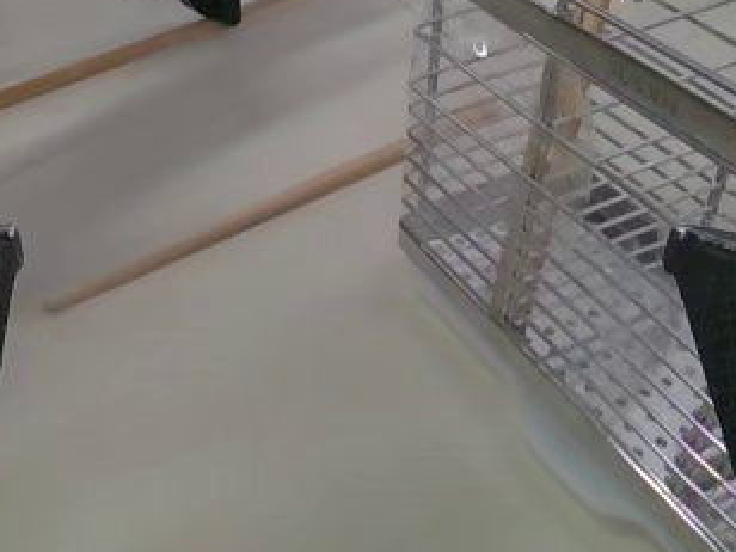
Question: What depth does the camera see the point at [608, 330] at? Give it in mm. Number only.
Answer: 295

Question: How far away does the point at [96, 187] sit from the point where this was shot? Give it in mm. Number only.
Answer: 403

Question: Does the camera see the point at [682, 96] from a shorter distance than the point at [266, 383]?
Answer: yes

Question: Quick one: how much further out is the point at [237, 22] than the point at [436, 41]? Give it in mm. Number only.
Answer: 209

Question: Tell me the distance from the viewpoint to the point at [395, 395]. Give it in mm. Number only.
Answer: 335

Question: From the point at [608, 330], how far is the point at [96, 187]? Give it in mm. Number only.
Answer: 223

